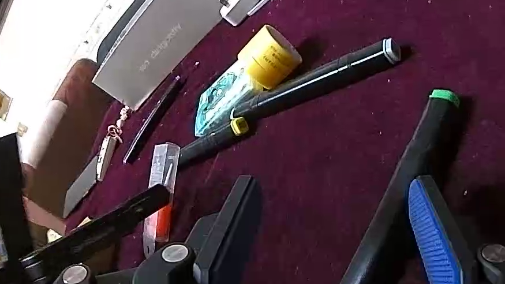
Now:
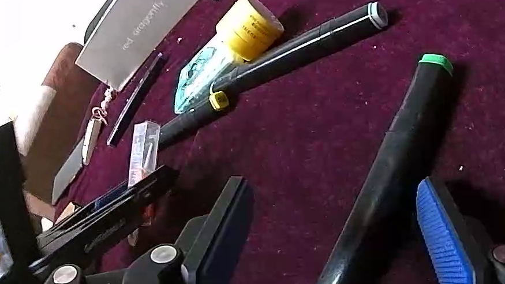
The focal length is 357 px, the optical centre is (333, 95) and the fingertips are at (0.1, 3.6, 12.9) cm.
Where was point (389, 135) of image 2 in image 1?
[401, 164]
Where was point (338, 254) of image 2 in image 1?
[354, 268]
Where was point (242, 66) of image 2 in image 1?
[263, 93]
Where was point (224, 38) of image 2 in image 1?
[245, 66]
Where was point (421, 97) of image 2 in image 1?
[430, 129]
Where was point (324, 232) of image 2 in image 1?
[340, 251]
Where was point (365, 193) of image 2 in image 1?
[378, 217]
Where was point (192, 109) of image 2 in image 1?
[213, 133]
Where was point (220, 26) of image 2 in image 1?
[241, 54]
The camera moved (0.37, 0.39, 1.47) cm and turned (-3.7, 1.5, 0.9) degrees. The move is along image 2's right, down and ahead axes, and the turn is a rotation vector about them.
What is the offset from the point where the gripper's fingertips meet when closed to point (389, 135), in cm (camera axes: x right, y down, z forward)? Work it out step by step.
Match in image 1: (401, 164)
Lens distortion: small
Without the rotation = (401, 164) rotated by (3.7, -1.5, -0.9) degrees = (392, 139)
Parallax in y = 139 − 135 = 4 px, too small to triangulate
Depth by eye ≈ 13.2 cm
Right of the camera = (x − centre x) × depth ÷ focal length = (389 − 333) × 13.2 ÷ 357 = 2.1 cm
Down from the camera = (y − centre y) × depth ÷ focal length = (135 − 95) × 13.2 ÷ 357 = 1.5 cm
From the fingertips = (right, down, depth) − fingertips = (2.1, 1.5, 13.2) − (0.1, 3.6, 12.9) = (2.0, -2.1, 0.3) cm
Would the fingertips close on that exact spot? no
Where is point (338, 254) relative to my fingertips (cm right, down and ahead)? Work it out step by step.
Match in image 1: (354, 268)
Lens distortion: too large to triangulate
Depth by eye ≈ 11.8 cm
Right of the camera ≈ 0.2 cm
Down from the camera ≈ 5.7 cm
From the fingertips = (right, down, depth) − fingertips = (0.2, 5.7, 11.8) − (0.1, 3.6, 12.9) = (0.1, 2.1, -1.1) cm
Would the fingertips close on that exact spot? maybe
